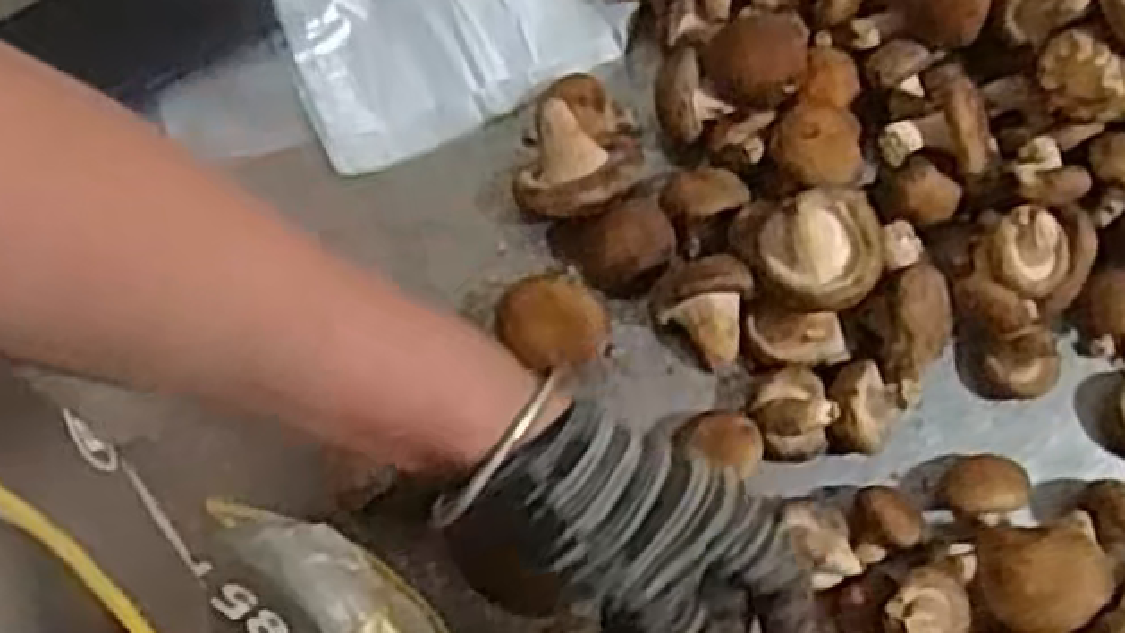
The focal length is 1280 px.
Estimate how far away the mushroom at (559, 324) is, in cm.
62.4
